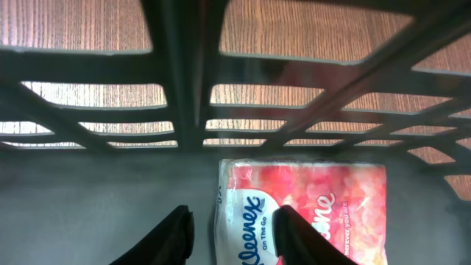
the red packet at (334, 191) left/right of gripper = right
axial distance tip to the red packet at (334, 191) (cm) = 0.9
